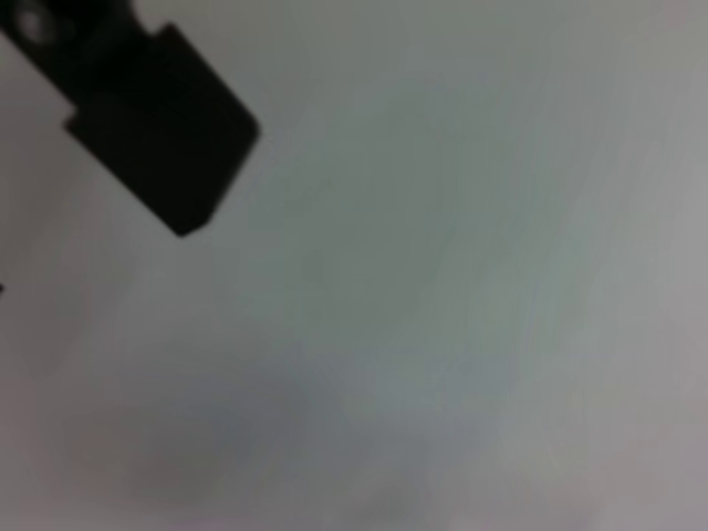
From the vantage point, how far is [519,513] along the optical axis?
0.198m

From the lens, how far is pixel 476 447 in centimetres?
19.9

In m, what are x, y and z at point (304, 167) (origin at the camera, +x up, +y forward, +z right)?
(0.031, 0.203, -0.013)

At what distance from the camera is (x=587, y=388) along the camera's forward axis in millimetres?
192

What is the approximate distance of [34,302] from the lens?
0.221 m

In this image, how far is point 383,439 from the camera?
20.4 cm

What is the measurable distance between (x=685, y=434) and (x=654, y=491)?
0.018 metres

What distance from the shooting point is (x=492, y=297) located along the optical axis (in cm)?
19.6

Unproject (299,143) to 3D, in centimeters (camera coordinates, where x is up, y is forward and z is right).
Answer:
(3.8, 20.3, -1.4)

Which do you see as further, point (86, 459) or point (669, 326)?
point (86, 459)

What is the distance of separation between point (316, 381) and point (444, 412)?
0.039 metres

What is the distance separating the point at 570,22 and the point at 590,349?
9.1 cm

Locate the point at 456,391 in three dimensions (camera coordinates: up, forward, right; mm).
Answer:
(-36, 199, 32)

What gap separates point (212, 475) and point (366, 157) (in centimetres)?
11.0

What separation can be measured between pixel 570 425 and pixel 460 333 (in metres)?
0.040

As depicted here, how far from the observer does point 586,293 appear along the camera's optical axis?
0.627 ft

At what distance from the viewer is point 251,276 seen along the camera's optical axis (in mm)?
208

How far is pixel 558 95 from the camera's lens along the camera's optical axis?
0.190 meters

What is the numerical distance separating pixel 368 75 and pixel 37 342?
136 mm

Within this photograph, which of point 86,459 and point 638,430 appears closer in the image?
point 638,430
